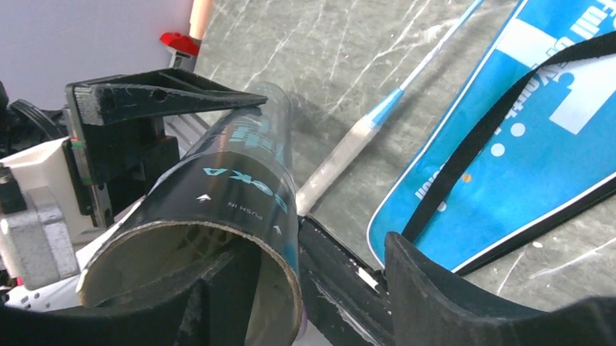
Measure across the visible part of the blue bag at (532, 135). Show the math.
True size: about 15.3 cm
Edge pixels: (463, 87), (614, 191)
Size in the image = sqrt((614 - 463)^2 + (191 - 87)^2) = 183 px
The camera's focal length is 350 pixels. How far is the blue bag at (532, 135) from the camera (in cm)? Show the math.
Depth = focal length * true size / size in the image = 350 * 15.3 / 183 = 29.3 cm
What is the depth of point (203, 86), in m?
0.273
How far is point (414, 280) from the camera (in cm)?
9.1
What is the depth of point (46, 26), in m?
0.486
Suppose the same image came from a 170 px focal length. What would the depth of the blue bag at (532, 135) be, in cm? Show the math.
Depth = focal length * true size / size in the image = 170 * 15.3 / 183 = 14.2 cm
